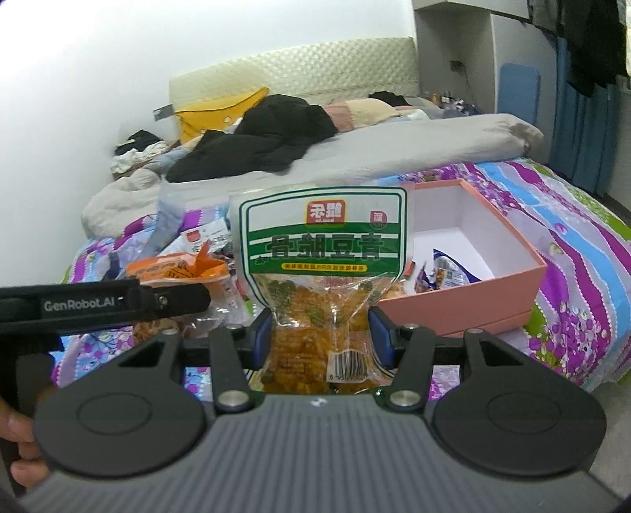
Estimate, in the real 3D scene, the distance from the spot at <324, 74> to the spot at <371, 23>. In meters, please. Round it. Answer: 0.56m
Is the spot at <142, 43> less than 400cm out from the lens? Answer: yes
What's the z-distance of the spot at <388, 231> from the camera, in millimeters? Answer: 141mm
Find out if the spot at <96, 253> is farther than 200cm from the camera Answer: no
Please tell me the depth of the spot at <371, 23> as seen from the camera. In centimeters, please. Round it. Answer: 166cm
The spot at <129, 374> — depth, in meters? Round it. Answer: 0.06m
